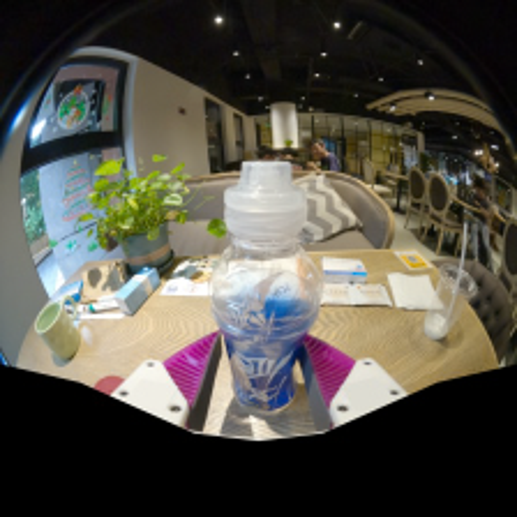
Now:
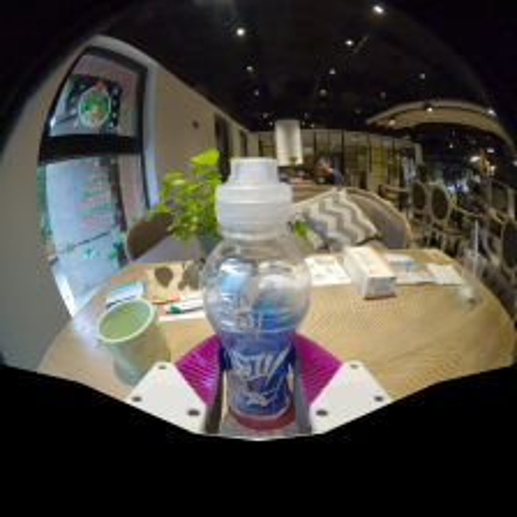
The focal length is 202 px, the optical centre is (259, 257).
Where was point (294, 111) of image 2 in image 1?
[290, 95]
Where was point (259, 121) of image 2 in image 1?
[255, 104]
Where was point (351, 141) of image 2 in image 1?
[352, 126]
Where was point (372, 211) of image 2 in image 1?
[354, 198]
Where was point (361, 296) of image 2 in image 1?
hidden
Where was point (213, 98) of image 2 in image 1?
[203, 83]
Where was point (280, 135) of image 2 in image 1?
[275, 118]
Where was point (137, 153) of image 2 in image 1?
[117, 145]
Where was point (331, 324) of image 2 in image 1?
hidden
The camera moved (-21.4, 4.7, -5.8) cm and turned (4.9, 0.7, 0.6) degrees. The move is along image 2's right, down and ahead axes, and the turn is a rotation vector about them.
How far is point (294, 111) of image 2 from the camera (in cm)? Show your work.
Match in image 1: (290, 95)
Lens distortion: too large to triangulate
Depth ~ 431.5 cm
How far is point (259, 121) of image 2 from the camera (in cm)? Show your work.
Match in image 1: (255, 104)
Lens distortion: too large to triangulate
Depth ~ 519.4 cm
